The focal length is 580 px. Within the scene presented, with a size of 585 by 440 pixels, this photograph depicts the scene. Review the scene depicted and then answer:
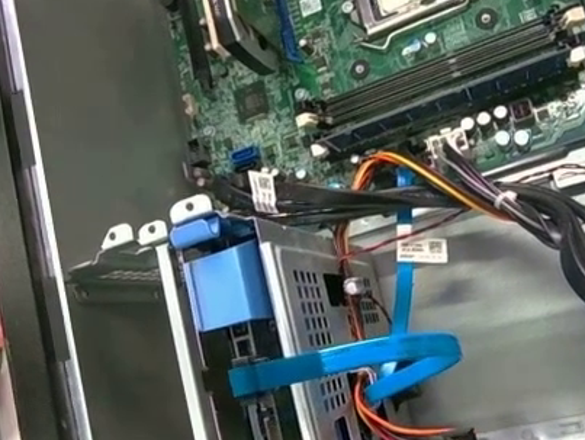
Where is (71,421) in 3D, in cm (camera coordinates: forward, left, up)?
(21.2, 8.1, -7.5)

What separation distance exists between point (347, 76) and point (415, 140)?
0.204 ft

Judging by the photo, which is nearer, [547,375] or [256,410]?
[256,410]

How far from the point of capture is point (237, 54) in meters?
0.32

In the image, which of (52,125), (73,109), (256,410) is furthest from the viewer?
(73,109)

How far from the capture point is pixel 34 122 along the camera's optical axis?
23.9 cm

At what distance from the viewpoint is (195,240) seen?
20.9cm

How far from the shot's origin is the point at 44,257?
0.745 feet

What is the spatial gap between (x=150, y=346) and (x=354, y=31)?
0.709 ft

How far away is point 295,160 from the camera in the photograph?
35.8 cm

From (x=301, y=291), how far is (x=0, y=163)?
0.13m

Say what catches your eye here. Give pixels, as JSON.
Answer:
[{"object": "blue cable", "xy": [357, 365]}]

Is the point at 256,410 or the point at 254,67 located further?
the point at 254,67

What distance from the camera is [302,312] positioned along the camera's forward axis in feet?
0.73

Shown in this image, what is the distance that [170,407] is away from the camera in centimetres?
28.7

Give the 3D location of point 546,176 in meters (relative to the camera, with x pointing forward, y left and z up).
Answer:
(0.302, -0.137, 0.024)

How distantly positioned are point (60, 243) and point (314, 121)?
0.535 feet

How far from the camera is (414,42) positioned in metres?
0.33
